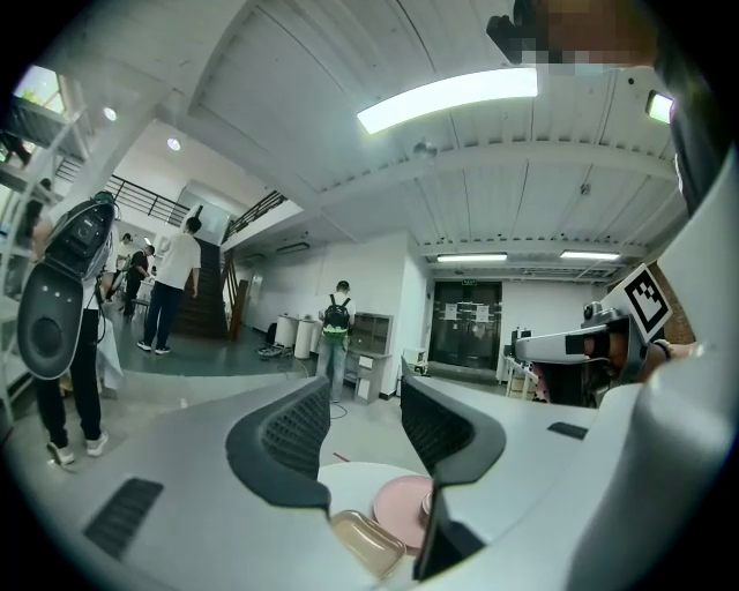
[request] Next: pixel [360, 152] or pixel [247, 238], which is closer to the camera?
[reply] Pixel [360, 152].
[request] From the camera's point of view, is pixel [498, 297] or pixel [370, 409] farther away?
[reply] Pixel [498, 297].
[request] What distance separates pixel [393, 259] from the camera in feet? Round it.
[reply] 10 feet.
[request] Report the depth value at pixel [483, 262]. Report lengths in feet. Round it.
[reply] 13 feet.
